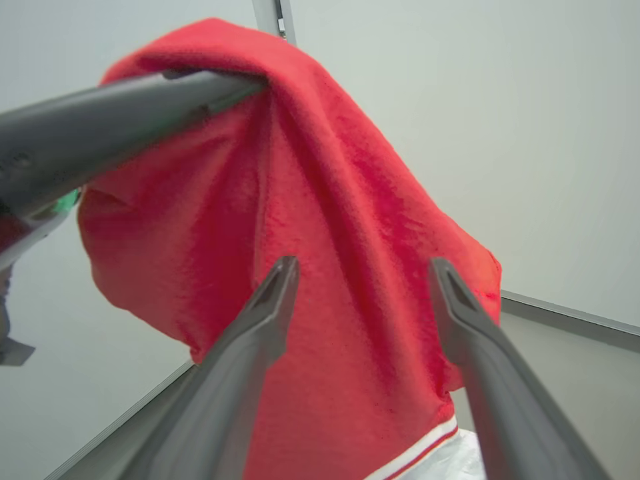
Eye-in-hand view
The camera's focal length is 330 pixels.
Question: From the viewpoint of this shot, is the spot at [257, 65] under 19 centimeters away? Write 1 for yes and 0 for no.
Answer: 1

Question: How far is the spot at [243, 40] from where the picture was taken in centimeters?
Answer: 10.7 centimeters

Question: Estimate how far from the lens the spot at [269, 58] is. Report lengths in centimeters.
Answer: 10.4 centimeters

